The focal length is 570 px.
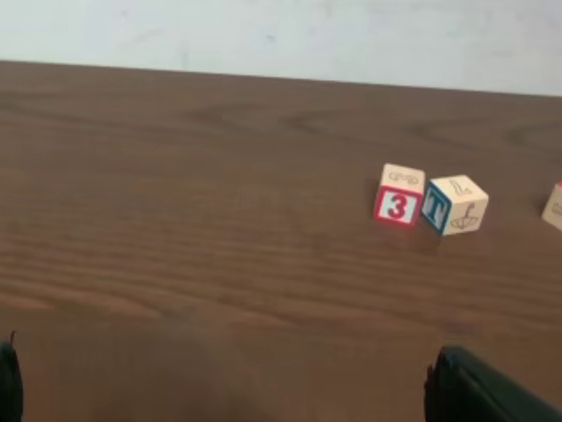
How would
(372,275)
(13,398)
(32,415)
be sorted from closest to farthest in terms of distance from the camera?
(13,398) < (32,415) < (372,275)

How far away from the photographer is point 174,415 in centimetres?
27.4

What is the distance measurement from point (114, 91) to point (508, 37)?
0.400 m

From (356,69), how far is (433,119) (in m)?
0.099

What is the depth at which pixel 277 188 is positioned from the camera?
438 mm

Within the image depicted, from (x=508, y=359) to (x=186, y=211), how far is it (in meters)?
0.221

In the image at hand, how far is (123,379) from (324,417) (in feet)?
0.333

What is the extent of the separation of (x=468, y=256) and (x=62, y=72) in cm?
43.3

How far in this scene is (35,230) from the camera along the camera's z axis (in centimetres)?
36.9

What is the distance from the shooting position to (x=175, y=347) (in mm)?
307

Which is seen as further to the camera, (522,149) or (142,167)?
(522,149)

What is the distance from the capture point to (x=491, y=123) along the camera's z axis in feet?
1.840

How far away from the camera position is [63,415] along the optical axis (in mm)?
266

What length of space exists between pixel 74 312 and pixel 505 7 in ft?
1.614

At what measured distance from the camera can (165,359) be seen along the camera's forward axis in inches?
11.76

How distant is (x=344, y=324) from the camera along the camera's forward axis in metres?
0.334

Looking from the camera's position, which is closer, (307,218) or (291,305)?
(291,305)

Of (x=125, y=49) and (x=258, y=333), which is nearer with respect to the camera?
(x=258, y=333)

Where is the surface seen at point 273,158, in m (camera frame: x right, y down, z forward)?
(-0.007, -0.044, 0.474)

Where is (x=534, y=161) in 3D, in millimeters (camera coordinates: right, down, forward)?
(216, -43, 508)

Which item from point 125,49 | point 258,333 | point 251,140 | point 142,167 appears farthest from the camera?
point 125,49

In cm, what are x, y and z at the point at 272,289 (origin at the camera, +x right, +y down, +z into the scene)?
(-0.7, 4.7, 35.0)

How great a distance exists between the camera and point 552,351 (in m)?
0.336
